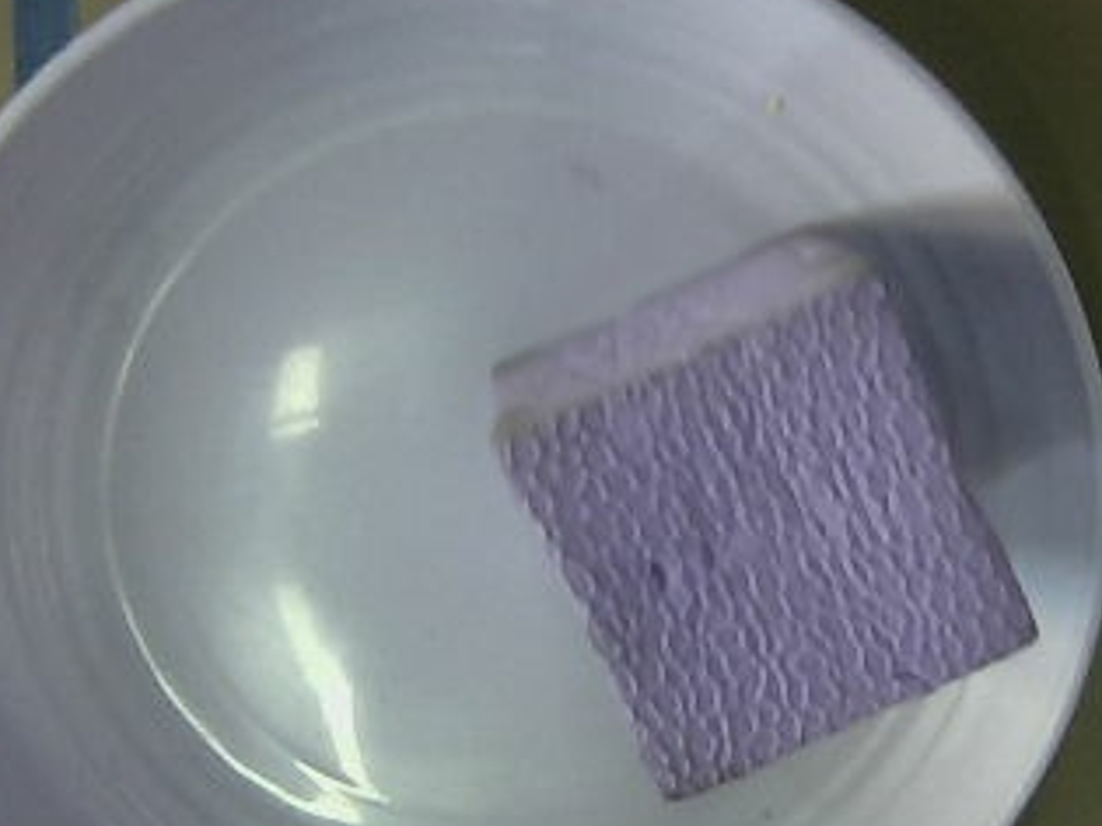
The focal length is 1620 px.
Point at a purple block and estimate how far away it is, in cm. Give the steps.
Location: (732, 463)
Edge pixels: (575, 590), (940, 428)
Size in the image = sqrt((940 - 575)^2 + (590 - 428)^2) = 399 px
True size: about 5.4 cm
Distance = focal length * true size / size in the image = 1620 * 5.4 / 399 = 21.9 cm
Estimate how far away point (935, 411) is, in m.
0.220
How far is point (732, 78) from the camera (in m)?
0.259
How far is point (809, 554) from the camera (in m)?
0.223
